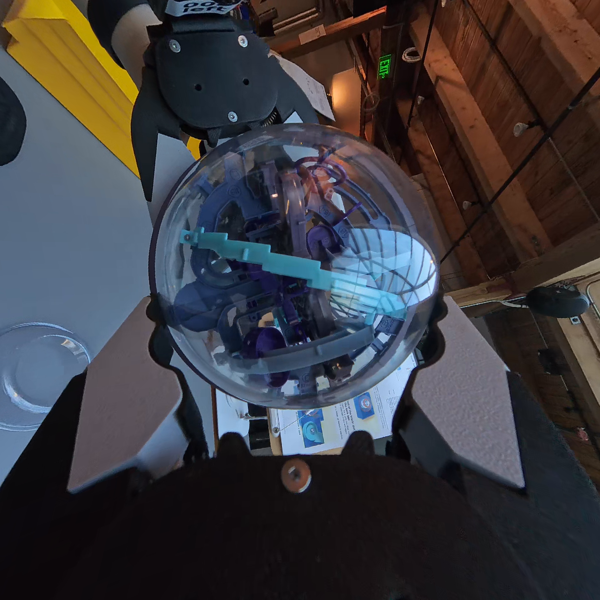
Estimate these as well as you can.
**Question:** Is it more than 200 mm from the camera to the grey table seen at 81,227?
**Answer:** Yes.

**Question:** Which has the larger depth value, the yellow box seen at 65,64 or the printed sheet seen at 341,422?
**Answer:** The printed sheet.

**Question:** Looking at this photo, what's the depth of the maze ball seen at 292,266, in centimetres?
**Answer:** Around 10.5 cm.

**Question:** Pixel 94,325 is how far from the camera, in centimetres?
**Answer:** Around 34.2 cm.

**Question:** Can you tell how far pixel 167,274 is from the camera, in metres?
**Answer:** Around 0.120 m.

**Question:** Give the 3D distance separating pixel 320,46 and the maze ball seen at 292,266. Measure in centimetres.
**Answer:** Around 612.8 cm.

